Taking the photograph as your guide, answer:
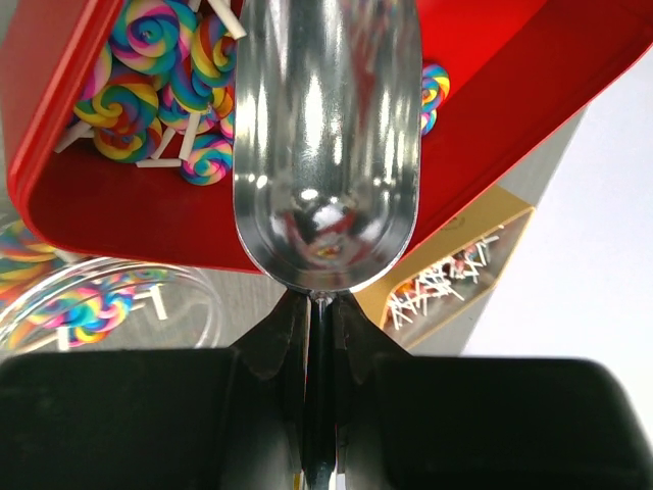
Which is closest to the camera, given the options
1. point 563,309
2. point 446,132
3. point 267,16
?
point 267,16

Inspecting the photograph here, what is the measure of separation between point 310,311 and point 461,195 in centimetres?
13.5

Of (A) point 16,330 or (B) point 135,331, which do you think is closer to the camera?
(A) point 16,330

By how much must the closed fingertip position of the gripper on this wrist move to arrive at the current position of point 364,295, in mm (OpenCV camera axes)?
(31, 21, 158)

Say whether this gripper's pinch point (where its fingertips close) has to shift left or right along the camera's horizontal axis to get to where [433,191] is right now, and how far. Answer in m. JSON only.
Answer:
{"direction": "right", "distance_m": 0.063}

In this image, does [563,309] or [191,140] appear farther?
[563,309]

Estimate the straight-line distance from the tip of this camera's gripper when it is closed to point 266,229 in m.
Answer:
0.04

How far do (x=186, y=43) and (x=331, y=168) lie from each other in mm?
74

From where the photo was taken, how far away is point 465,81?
9.00 inches

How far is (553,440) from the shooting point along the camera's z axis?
30 millimetres

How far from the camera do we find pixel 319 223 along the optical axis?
11.9cm

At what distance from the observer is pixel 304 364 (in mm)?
101

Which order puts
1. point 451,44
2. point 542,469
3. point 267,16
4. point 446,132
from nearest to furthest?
point 542,469, point 267,16, point 451,44, point 446,132

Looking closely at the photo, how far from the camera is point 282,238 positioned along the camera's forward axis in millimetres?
121

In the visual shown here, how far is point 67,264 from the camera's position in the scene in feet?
0.50

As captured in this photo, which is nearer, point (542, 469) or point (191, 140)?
point (542, 469)

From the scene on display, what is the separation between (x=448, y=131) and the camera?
0.23 meters

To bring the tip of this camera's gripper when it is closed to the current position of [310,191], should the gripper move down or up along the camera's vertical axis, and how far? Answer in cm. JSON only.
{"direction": "up", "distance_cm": 3.4}

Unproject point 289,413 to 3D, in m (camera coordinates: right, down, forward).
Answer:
(-0.007, 0.029, 0.069)

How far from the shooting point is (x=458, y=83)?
0.23 meters

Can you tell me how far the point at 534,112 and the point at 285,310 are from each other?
16.8cm

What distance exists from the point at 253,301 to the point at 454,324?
1.403 ft

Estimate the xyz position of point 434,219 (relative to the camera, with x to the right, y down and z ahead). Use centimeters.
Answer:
(5.9, -1.4, 22.4)

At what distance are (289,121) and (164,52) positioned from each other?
0.06 metres

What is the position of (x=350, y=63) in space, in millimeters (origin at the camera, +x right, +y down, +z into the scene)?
(6, -50, 110)

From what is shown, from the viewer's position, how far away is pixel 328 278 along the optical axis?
121mm

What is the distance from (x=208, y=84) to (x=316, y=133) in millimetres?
62
